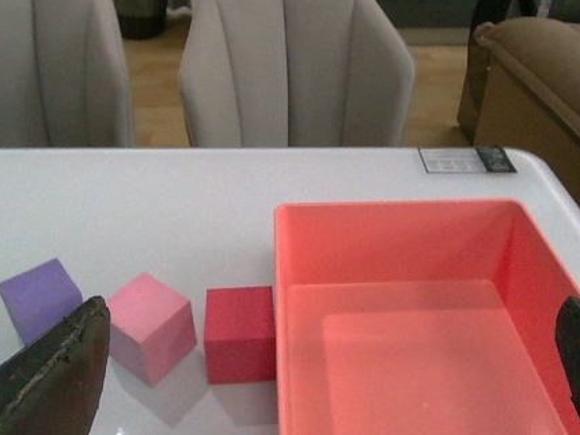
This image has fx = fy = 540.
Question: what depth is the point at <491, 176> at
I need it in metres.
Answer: 0.797 metres

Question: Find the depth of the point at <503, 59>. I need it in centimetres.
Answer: 151.3 centimetres

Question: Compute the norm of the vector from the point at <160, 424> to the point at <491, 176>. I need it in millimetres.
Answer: 575 millimetres

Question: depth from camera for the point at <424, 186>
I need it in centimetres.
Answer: 77.5 centimetres

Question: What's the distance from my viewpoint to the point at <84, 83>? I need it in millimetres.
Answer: 1072 millimetres

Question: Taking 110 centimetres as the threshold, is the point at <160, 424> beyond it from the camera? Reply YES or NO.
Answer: NO

